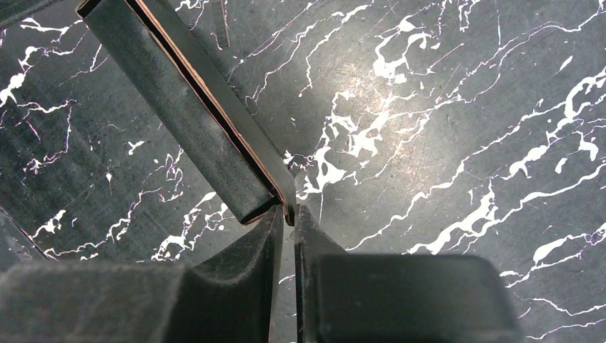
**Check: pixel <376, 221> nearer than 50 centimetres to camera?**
yes

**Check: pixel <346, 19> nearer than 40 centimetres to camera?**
yes

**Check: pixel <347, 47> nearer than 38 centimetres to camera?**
yes

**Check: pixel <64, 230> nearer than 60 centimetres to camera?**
yes

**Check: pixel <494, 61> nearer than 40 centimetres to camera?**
yes

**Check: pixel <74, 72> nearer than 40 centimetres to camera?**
yes

